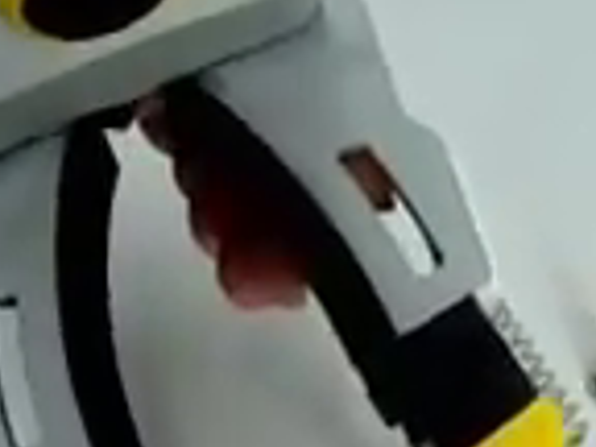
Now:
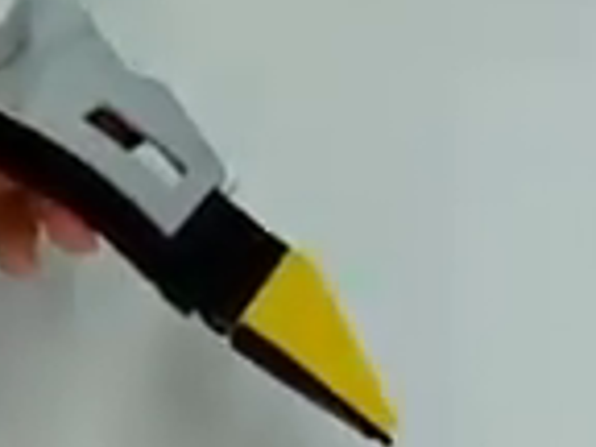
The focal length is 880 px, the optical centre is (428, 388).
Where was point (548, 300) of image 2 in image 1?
[566, 114]
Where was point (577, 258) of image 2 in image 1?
[576, 84]
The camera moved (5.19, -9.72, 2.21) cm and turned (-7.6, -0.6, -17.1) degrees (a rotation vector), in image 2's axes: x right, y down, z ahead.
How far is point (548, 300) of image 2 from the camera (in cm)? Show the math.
Same point in image 1: (566, 114)
Lens distortion: too large to triangulate
Estimated depth ≈ 28.6 cm
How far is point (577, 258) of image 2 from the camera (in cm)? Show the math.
Same point in image 1: (576, 84)
Lens distortion: too large to triangulate
Estimated depth ≈ 29.4 cm
